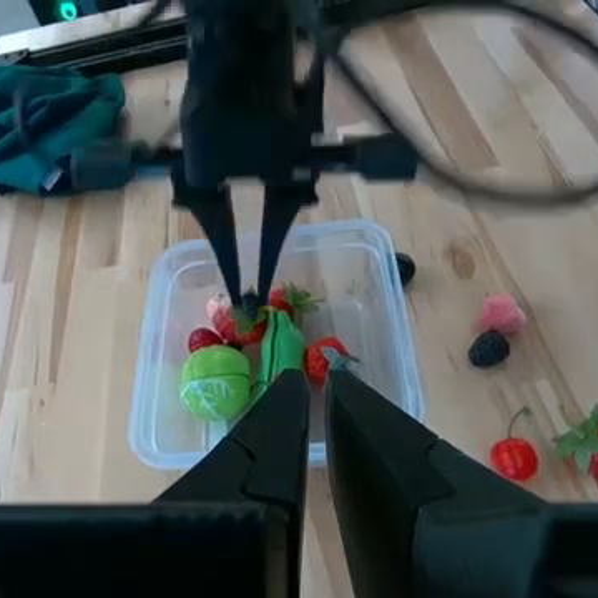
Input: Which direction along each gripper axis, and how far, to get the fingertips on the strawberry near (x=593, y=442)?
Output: Right: 17.6 cm; down: 12.7 cm; forward: 16.9 cm
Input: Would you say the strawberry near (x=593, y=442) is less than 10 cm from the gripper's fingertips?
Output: No
